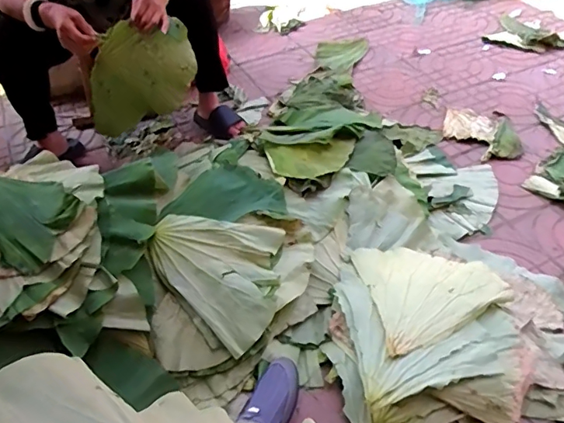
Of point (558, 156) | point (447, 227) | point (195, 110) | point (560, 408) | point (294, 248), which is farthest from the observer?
point (195, 110)

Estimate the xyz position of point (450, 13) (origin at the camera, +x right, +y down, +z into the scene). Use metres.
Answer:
(0.766, -0.898, 2.284)

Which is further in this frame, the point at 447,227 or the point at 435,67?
the point at 435,67

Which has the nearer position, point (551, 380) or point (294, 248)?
point (551, 380)

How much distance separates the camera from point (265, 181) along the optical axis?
4.087ft

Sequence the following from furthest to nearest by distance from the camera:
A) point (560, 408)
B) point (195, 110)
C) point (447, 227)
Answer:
point (195, 110) > point (447, 227) > point (560, 408)

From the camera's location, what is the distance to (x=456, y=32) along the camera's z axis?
2153 mm

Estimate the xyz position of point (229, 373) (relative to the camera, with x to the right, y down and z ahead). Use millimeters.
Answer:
(-110, 341, 996)

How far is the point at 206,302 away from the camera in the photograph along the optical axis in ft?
3.366

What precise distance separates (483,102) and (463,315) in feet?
3.337

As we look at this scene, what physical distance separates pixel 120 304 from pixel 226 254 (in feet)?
0.816

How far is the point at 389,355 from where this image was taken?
3.081ft

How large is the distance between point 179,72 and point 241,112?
0.417 m

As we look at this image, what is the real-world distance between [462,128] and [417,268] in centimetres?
71.2

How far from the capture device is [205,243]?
1087 mm

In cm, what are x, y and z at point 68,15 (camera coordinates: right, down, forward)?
(-51.1, -46.6, 118.6)

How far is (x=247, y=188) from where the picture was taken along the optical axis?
1239 millimetres

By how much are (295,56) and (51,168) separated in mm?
1189

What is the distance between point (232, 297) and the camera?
1031 millimetres

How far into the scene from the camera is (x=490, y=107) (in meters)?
1.710

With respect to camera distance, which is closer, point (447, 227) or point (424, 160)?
point (447, 227)

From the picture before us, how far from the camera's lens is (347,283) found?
111.4 centimetres

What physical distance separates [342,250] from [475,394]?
44.0cm
